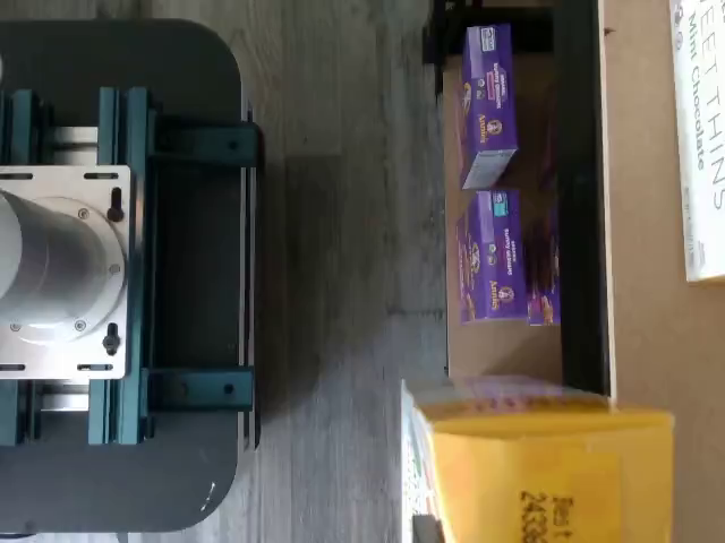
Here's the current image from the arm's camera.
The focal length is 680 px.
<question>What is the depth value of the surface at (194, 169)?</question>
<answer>about 68.8 centimetres</answer>
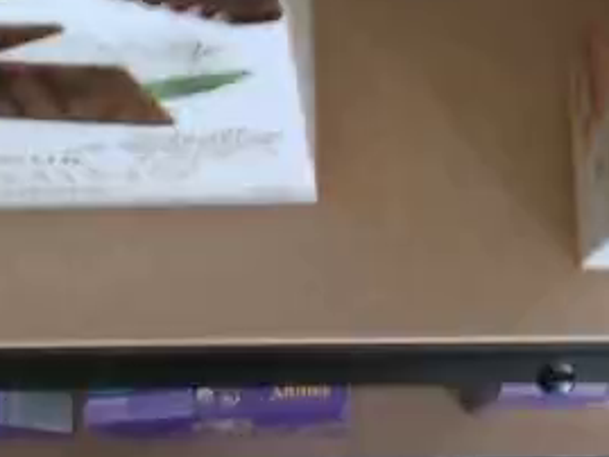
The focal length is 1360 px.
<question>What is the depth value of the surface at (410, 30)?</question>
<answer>about 30.0 centimetres</answer>
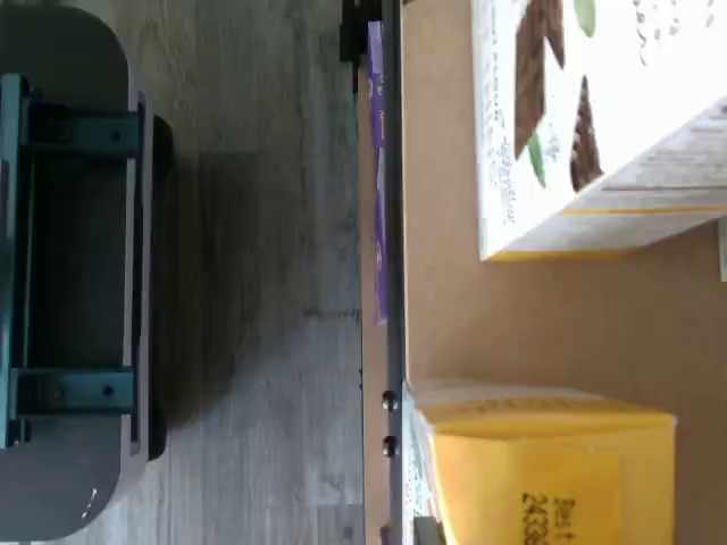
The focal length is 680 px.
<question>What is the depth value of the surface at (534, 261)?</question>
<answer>about 26.9 centimetres</answer>
